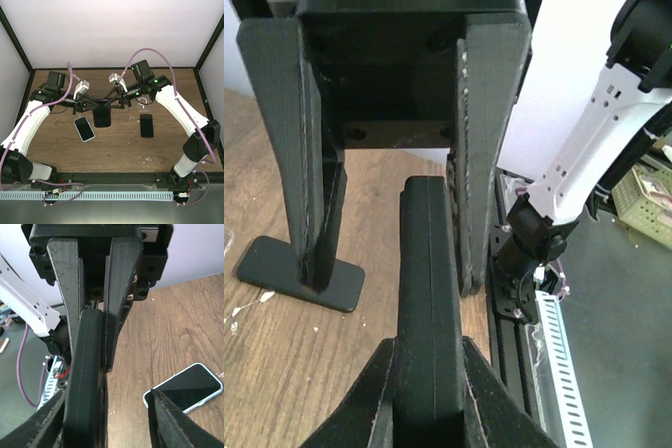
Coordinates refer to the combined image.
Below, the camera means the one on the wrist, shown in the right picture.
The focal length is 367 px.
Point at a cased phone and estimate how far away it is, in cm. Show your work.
Location: (429, 299)
Opposite edges: (398, 311), (459, 312)
Span in the image = √((459 − 398)² + (312 − 311)²) = 61 px
Physical span ≈ 1.2 cm
Depth = focal length × physical span ÷ span in the image = 367 × 1.2 ÷ 61 = 7.2 cm
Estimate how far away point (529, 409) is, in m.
0.442
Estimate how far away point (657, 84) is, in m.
0.340
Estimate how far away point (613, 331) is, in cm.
59.9
